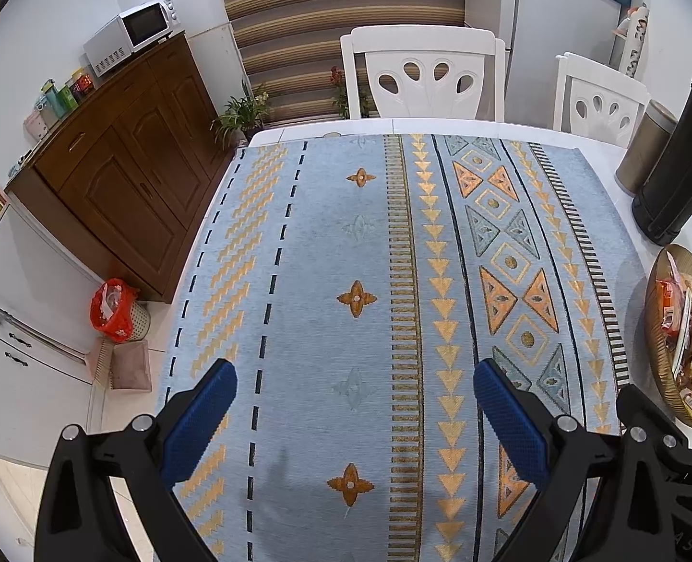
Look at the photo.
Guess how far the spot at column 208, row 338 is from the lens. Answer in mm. 330 millimetres
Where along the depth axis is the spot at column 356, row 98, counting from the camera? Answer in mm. 566 millimetres
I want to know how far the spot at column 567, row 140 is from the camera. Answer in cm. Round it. 43 centimetres
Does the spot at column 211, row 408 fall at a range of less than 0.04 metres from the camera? No
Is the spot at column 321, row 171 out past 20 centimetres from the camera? Yes
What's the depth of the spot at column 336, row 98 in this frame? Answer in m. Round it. 1.57 metres
